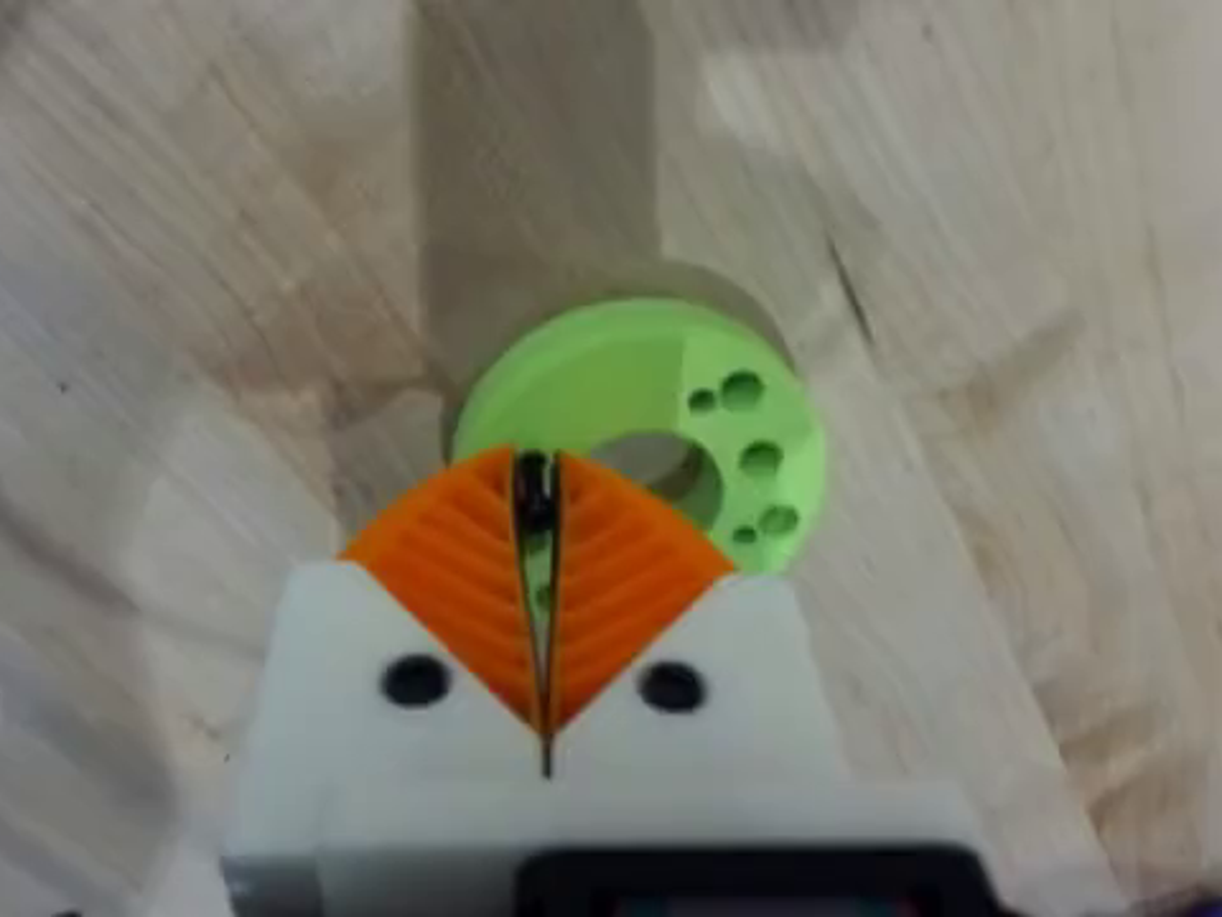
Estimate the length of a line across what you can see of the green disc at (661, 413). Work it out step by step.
Real size ≈ 8.0 cm
Edges: (502, 354), (823, 474)
Apparent size = sqrt((823 - 502)^2 + (474 - 354)^2) = 343 px
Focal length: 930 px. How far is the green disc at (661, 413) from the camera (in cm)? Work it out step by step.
Depth = focal length * real size / apparent size = 930 * 8.0 / 343 = 21.7 cm
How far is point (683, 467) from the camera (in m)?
0.234
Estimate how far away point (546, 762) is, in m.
0.125
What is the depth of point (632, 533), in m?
0.173
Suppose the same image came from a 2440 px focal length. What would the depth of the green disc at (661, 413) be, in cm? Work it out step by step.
Depth = focal length * real size / apparent size = 2440 * 8.0 / 343 = 56.9 cm
